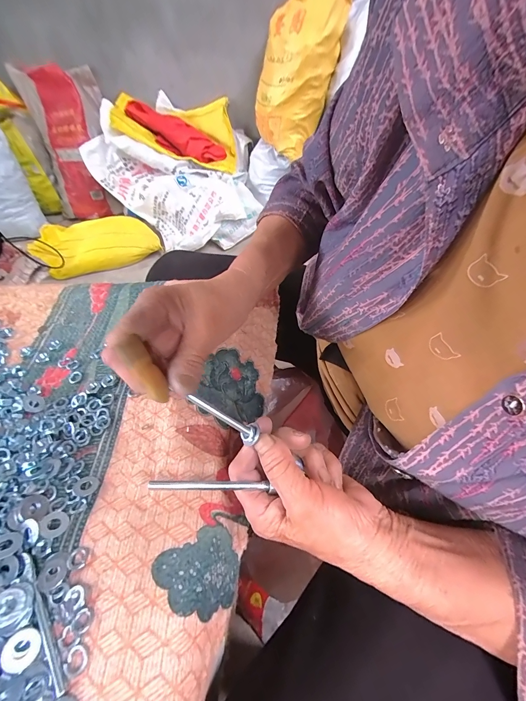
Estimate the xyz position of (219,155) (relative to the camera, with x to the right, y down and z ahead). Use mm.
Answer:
(-222, -992, 1503)

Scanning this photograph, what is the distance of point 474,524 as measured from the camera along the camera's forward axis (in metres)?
0.231

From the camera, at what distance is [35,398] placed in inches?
11.62

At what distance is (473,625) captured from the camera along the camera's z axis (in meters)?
0.180

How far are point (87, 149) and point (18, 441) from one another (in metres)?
1.538

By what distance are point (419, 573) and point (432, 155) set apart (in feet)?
0.799

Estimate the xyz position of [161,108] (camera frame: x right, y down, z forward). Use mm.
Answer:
(-550, -1311, 1601)

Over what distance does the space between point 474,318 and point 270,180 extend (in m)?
1.519

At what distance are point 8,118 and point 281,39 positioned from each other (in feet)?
4.289

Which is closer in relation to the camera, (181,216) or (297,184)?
(297,184)

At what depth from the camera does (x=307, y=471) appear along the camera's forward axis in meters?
0.231

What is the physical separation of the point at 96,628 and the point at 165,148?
5.486 feet

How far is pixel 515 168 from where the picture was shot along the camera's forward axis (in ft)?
0.454

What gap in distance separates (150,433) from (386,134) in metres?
0.290

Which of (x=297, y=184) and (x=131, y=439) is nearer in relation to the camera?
(x=131, y=439)

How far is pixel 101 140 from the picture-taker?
1.274 meters

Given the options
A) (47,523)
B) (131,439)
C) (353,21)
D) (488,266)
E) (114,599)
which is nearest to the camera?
(488,266)

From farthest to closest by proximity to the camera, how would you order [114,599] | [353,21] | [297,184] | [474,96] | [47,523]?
[353,21] → [297,184] → [47,523] → [114,599] → [474,96]

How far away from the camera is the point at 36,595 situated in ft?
0.634

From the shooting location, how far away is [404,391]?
9.29 inches

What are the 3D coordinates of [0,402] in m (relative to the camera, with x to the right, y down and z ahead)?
(-0.254, 0.050, 0.286)

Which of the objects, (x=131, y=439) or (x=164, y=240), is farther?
(x=164, y=240)

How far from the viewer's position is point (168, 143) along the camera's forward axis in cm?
137.2
